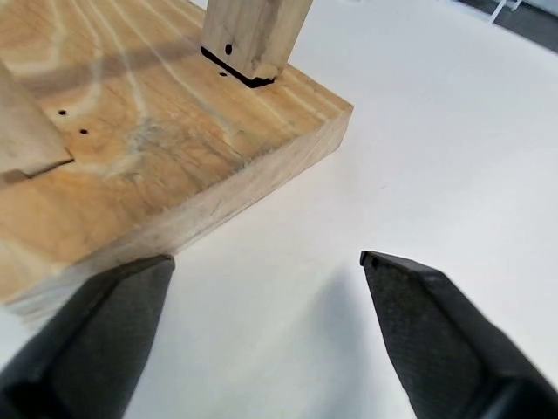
1. I'd like the distance from the camera to point (43, 266). Measure in m.
roughly 0.073 m
2. I'd like the distance from the camera to point (43, 65). Measure in m.
roughly 0.114 m
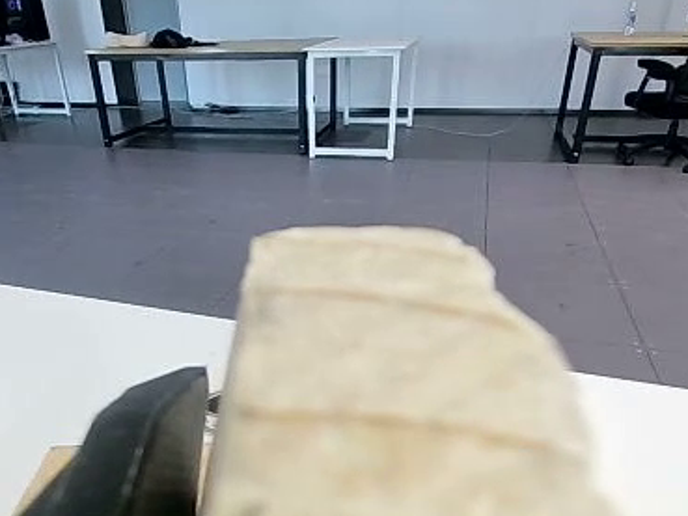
3. I'd like the distance from the camera to point (174, 421). Measure in m.
roughly 0.065 m
4. I'd like the distance from the camera to point (183, 434). Measure in m.
roughly 0.066 m
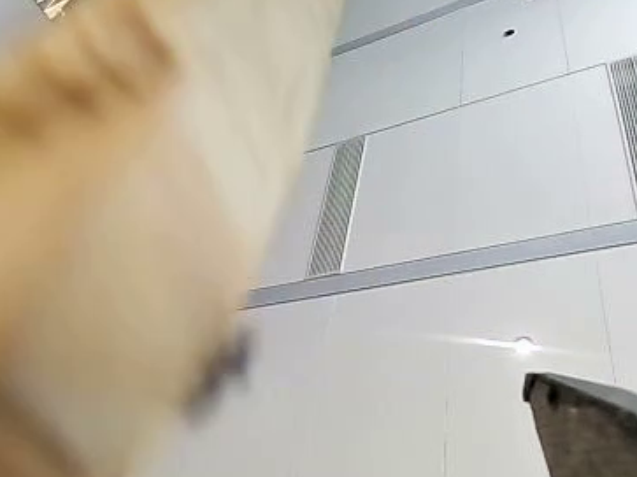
5. I'd like the distance from the camera to point (113, 265). Measure in m.
roughly 0.079 m
6. I'd like the distance from the camera to point (35, 455). Measure in m.
roughly 0.064 m
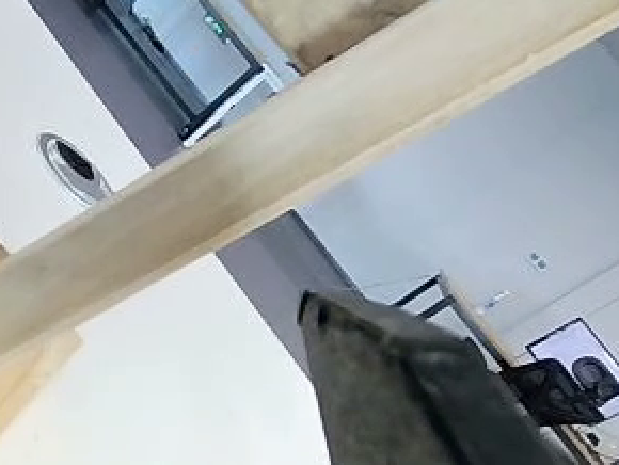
7. I'd like the distance from the camera to point (470, 399). Measure in m.
roughly 0.070 m
8. I'd like the distance from the camera to point (312, 50). Measure in m.
roughly 0.120 m
